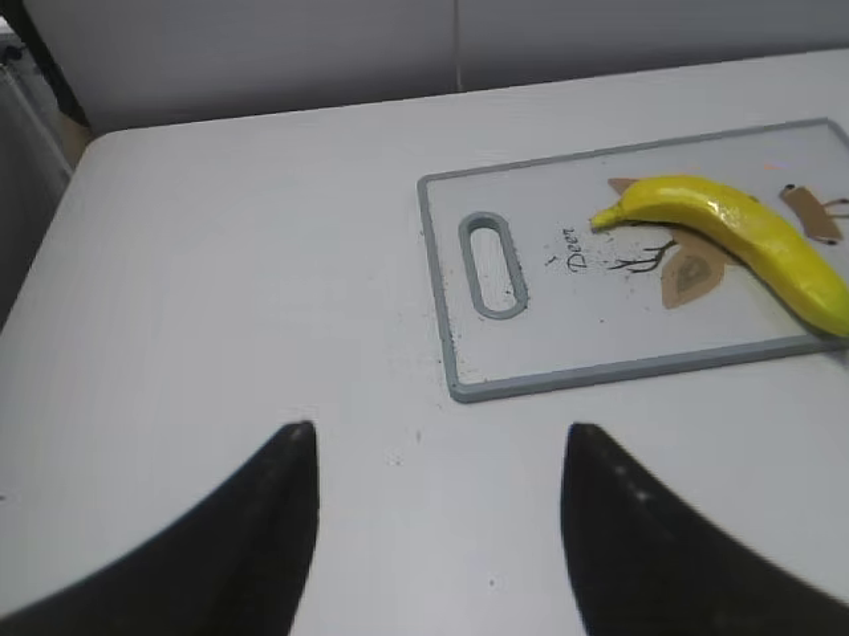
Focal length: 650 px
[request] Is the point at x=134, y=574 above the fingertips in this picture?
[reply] Nope
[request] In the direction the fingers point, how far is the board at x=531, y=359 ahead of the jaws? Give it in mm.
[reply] 296
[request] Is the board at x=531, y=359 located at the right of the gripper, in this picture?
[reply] Yep
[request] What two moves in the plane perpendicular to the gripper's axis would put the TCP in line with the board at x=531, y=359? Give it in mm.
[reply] 65 right, then 120 down
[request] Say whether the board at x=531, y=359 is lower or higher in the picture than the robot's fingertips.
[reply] Higher
